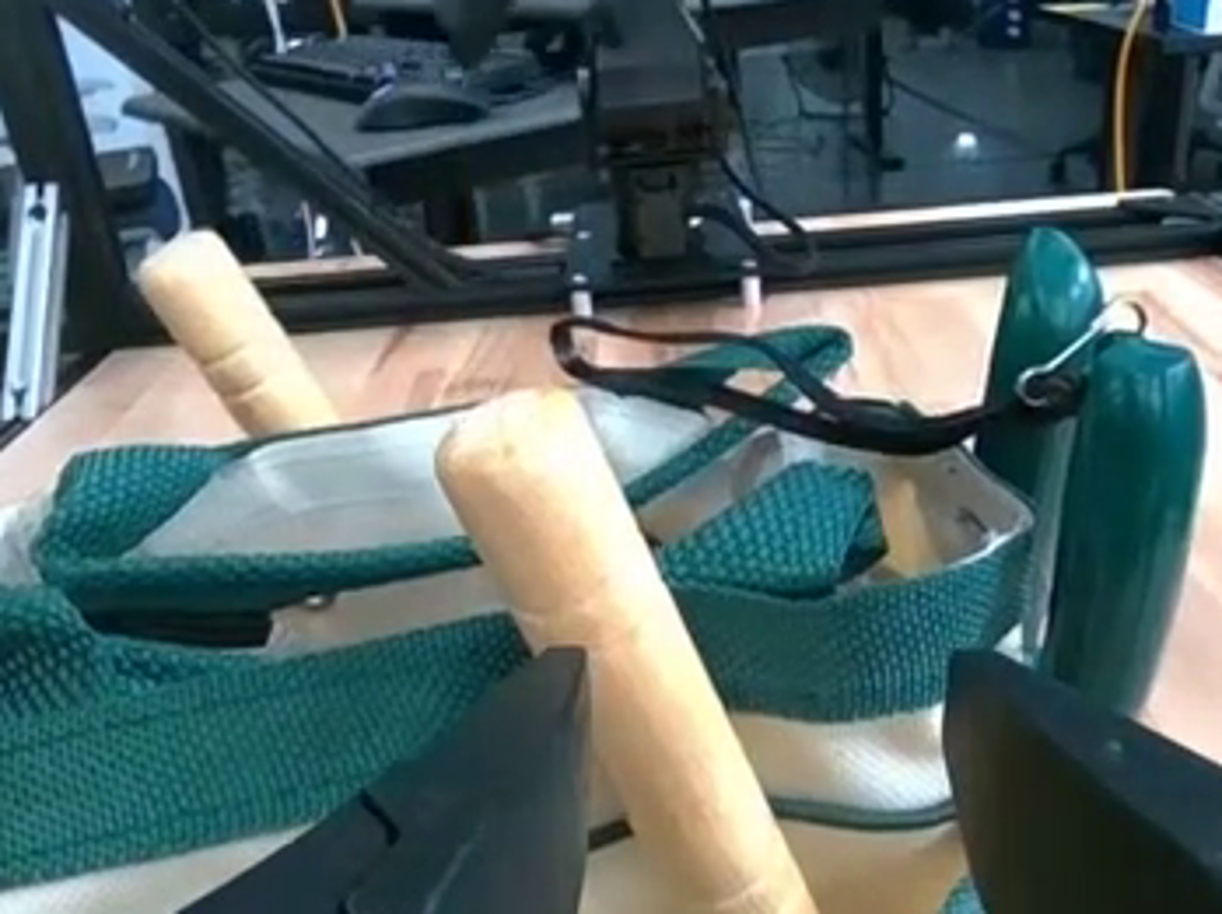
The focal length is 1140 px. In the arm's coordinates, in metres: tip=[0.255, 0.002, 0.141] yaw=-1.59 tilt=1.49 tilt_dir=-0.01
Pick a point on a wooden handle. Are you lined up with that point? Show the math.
Wooden handle: pixel (530, 481)
Spot straight below the gripper: below the image
Error right in the image ≈ -0.022 m
Error up in the image ≈ 0.005 m
Image right, in the arm's axes = (cos(yaw), sin(yaw)) = (cos(-1.59), sin(-1.59)) = (-0.019, -1.000)
Image up, in the arm's axes = (-sin(yaw), cos(yaw)) = (1.000, -0.019)
Move = error right × image right + error up × image up = -0.022 × (-0.019, -1.000) + 0.005 × (1.000, -0.019) = (0.005, 0.022) m
New position = tip + move = (0.255, 0.002) + (0.005, 0.022) = (0.260, 0.024) m
Length of the move = √(0.005² + 0.022²) = 0.023 m
Lined up (within 0.02 m)? 0.023 ≥ 0.02, so no
